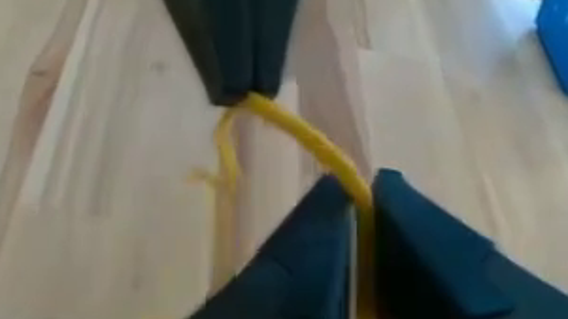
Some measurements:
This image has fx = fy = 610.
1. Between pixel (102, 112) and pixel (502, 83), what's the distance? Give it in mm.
The distance is about 277 mm.
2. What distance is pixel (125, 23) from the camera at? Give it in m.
Around 0.368 m.
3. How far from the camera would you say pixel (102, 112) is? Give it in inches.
Close to 12.7 in.
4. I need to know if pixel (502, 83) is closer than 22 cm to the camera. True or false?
False
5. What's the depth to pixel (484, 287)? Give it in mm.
About 66 mm from the camera.
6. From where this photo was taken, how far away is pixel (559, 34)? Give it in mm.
It's 455 mm away.
